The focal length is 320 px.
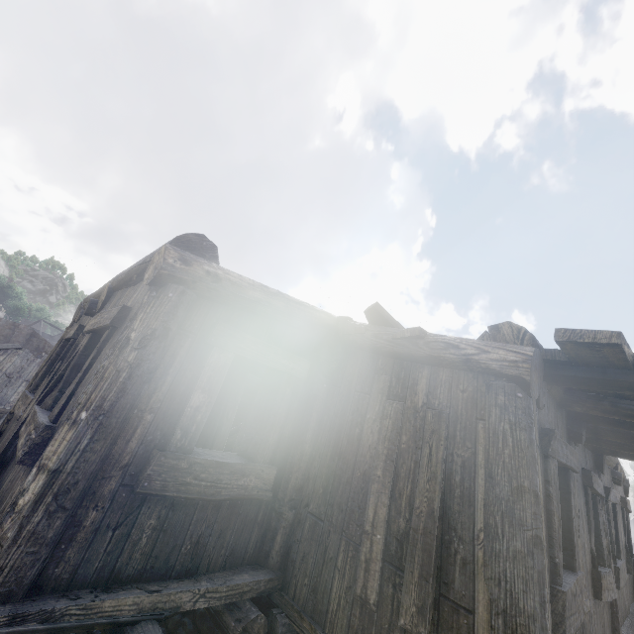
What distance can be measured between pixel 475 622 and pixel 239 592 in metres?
1.90

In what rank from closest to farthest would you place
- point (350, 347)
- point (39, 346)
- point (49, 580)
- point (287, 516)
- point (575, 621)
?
1. point (49, 580)
2. point (575, 621)
3. point (287, 516)
4. point (350, 347)
5. point (39, 346)

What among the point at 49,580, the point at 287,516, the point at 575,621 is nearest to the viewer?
the point at 49,580

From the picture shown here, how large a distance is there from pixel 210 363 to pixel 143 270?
1.39 meters

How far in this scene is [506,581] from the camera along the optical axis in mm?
2092

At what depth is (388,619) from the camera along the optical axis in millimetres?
2428

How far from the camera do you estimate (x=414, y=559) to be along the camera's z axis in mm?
2432

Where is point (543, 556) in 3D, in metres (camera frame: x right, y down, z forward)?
(1.53, 1.62, 2.14)

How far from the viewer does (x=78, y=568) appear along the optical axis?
219cm

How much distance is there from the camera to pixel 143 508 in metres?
2.51

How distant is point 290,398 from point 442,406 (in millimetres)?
1635

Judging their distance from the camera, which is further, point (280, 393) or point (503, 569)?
point (280, 393)

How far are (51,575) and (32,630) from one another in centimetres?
28

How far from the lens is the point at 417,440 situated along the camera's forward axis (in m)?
2.96

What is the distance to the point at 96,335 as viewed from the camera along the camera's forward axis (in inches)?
146

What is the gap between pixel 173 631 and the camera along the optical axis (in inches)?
141

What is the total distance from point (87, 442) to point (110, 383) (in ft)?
1.38

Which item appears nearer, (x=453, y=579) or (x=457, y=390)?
(x=453, y=579)

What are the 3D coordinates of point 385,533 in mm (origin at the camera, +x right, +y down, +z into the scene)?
(590, 1854, 2715)

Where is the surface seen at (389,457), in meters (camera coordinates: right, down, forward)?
(0.70, 1.34, 3.03)

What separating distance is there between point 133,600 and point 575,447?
487cm

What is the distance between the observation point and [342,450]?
136 inches

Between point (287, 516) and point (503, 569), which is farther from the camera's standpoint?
point (287, 516)
